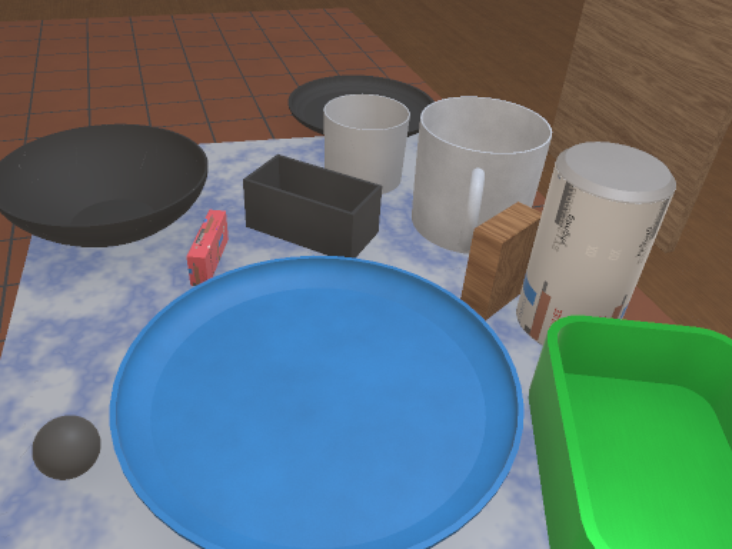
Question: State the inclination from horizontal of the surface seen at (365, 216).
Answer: 89°

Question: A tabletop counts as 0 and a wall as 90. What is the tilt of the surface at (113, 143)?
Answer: 59°

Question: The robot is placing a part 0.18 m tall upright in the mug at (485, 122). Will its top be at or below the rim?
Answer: No

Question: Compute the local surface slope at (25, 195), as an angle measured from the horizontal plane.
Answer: 46°

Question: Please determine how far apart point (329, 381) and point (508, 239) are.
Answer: 0.14 m

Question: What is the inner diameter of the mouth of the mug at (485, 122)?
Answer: 0.10 m

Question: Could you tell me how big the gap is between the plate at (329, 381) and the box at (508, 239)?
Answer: 0.01 m

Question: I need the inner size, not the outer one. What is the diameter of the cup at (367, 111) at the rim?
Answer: 0.07 m

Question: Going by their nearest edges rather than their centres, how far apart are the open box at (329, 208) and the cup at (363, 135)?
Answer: 0.04 m

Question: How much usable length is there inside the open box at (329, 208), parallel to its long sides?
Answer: 0.09 m

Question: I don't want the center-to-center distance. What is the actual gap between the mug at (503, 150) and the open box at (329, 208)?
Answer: 0.03 m

